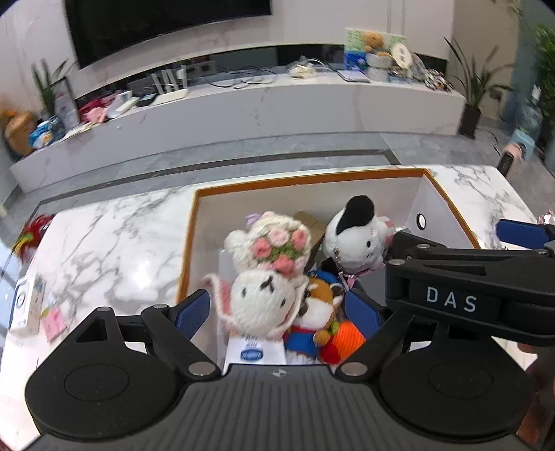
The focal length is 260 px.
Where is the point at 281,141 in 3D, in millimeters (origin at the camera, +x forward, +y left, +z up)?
(1379, -9, 506)

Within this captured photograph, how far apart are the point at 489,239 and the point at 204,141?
1.423 m

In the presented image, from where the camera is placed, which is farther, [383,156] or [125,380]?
[383,156]

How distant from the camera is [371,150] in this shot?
1278 millimetres

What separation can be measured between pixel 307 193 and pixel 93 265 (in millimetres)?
382

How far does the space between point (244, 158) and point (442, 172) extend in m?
1.002

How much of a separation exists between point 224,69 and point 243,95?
0.350 meters

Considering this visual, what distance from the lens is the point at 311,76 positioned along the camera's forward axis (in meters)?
1.257

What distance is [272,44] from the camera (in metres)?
1.202

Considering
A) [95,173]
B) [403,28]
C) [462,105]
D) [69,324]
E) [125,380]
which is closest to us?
[125,380]

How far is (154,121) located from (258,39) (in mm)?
760

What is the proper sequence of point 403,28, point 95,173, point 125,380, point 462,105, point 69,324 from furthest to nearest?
point 95,173
point 462,105
point 403,28
point 69,324
point 125,380

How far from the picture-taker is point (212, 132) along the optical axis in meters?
1.354

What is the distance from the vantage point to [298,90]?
1210mm

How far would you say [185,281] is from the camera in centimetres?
21.2

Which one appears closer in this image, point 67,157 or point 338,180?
point 338,180

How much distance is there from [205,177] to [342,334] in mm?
1117

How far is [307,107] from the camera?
4.225 ft

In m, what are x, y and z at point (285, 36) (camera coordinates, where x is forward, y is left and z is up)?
(1.166, -0.033, 1.117)

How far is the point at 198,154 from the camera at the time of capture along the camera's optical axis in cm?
135.0

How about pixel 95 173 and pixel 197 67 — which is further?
pixel 95 173

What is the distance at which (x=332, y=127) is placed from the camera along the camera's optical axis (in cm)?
138.8

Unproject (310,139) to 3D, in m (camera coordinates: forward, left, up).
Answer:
(1.374, -0.171, 0.515)
